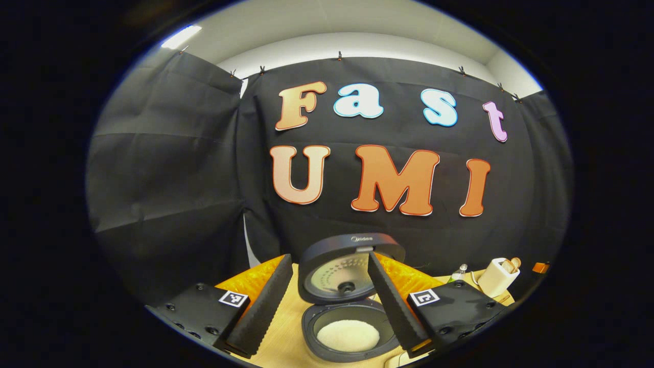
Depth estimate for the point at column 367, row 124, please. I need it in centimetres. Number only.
65
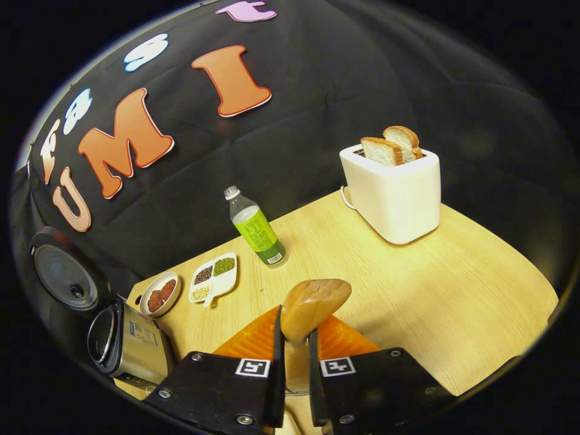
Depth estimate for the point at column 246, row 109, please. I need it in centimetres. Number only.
45
